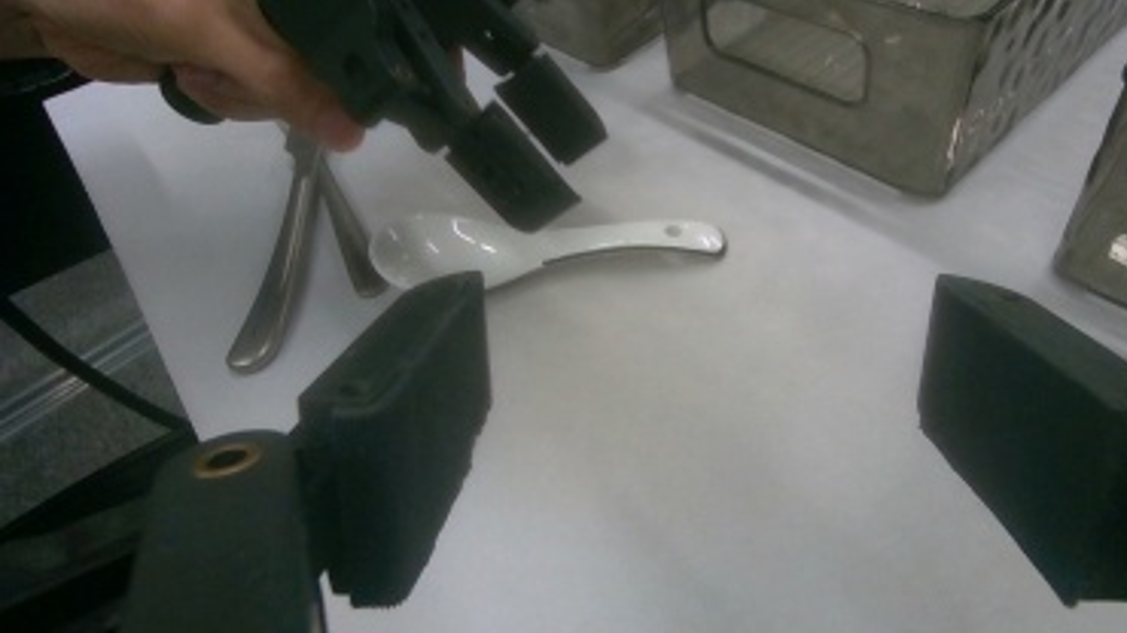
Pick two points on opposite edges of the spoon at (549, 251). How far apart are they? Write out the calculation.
Real span ~ 14.1 cm
Edge pixels: (370, 251), (723, 251)
Span in pixels = 723 - 370 = 353 px
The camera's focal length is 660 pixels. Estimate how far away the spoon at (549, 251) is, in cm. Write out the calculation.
Distance = focal length * real span / span in pixels = 660 * 14.1 / 353 = 26.4 cm
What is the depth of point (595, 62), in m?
0.36
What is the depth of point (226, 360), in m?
0.25
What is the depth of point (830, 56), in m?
0.32
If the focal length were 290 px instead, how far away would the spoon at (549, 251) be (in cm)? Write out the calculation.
Distance = focal length * real span / span in pixels = 290 * 14.1 / 353 = 11.6 cm
